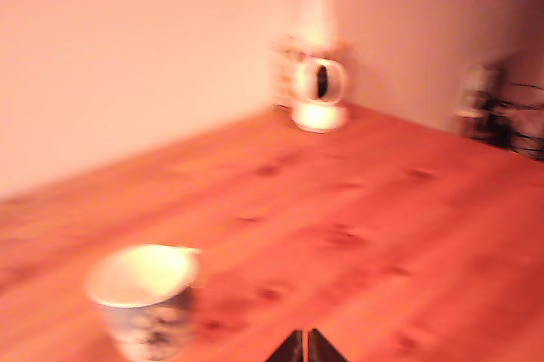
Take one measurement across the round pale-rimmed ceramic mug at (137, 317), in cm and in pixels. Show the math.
True size ≈ 10.8 cm
Edges: (134, 361), (144, 245)
Size in the image = √((144 − 134)² + (361 − 245)²) = 116 px
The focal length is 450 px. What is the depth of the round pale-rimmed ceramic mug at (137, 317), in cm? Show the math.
Distance = focal length × true size ÷ size in the image = 450 × 10.8 ÷ 116 = 41.9 cm
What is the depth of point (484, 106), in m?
1.318
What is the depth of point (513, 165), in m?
0.681
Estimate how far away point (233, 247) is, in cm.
55.1
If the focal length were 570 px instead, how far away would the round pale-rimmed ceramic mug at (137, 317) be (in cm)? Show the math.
Distance = focal length × true size ÷ size in the image = 570 × 10.8 ÷ 116 = 53.1 cm
